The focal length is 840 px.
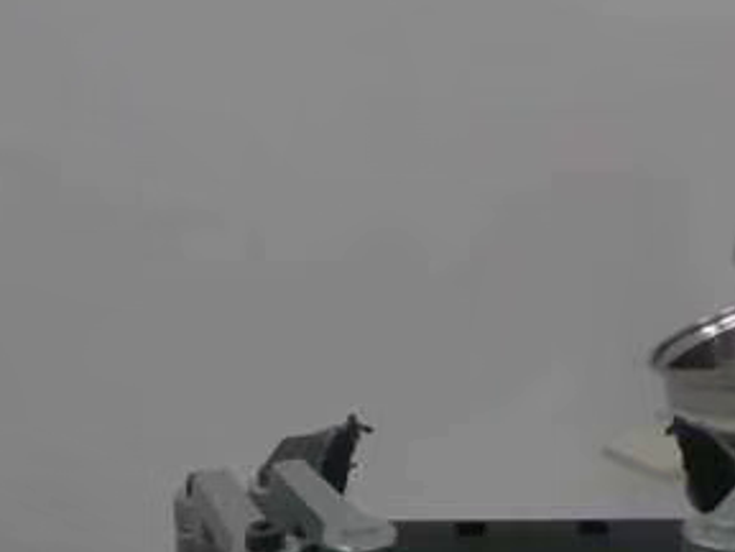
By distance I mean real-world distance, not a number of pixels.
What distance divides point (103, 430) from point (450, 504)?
11.17 inches

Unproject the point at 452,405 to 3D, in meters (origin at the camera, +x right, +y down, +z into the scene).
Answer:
(0.071, 0.104, 0.683)

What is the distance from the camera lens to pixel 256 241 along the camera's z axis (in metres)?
0.686

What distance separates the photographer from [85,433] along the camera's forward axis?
0.704m

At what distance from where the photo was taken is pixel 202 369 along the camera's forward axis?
2.280ft

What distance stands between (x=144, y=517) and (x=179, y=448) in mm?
62

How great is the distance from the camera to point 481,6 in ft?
2.176

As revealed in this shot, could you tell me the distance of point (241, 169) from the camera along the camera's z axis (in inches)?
26.89

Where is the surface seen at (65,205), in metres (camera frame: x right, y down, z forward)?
(-0.235, -0.056, 0.693)

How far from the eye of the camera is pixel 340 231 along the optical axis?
26.81 inches

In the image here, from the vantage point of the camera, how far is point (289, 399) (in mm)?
692

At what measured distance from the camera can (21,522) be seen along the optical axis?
2.336 feet

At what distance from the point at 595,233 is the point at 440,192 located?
131 mm

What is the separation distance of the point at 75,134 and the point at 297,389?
0.266 meters

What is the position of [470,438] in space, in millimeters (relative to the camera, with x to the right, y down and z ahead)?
(85, 131, 684)

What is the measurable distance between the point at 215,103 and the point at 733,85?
42.0 centimetres

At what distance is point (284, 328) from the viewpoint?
2.259 feet

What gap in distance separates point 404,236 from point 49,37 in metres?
0.319
